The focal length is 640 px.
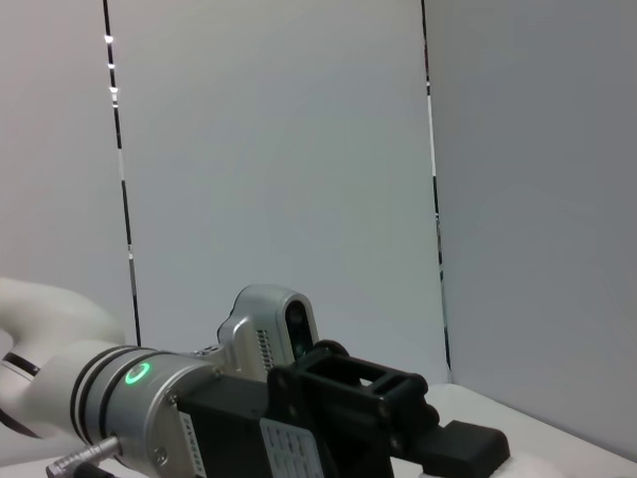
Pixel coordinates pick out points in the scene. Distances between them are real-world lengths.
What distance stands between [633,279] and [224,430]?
0.439m

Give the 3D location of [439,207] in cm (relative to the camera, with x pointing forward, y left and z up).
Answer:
(87.3, -16.5, 4.3)

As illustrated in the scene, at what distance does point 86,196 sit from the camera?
29.91 inches

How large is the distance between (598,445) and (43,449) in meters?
0.606

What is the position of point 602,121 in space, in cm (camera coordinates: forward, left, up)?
(58.8, -26.0, 10.8)

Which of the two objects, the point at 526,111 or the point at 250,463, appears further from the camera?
the point at 526,111

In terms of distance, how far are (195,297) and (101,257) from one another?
0.120 metres

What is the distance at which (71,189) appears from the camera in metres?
0.755

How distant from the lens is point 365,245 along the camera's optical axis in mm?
854

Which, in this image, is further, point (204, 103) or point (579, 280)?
point (204, 103)

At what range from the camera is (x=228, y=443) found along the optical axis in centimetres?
28.1

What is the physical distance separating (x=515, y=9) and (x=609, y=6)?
13.3 centimetres

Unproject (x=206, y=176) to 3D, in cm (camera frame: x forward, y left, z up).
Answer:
(79.5, 13.8, 7.7)

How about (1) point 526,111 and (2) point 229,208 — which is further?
(2) point 229,208

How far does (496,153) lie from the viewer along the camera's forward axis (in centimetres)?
74.1

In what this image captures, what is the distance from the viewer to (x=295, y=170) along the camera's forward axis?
0.824 meters

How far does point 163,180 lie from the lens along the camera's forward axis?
782 millimetres

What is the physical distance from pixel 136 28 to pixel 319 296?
396 millimetres

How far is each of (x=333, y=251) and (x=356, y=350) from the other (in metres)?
0.137

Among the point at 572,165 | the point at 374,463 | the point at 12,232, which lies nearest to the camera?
the point at 374,463

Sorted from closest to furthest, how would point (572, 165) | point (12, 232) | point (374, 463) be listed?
point (374, 463)
point (572, 165)
point (12, 232)

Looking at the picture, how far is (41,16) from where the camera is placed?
737mm

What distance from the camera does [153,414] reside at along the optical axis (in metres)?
0.291
